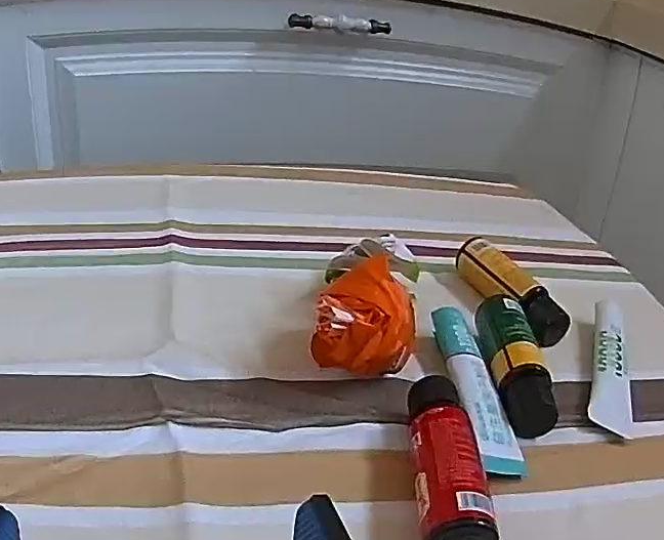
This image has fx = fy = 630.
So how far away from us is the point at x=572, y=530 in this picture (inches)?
7.7 inches.
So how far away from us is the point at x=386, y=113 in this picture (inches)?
30.5 inches.
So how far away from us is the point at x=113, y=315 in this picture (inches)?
10.4 inches.
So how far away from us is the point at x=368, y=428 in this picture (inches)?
8.9 inches.
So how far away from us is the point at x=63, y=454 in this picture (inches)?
7.4 inches.
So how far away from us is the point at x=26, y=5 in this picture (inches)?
22.8 inches.
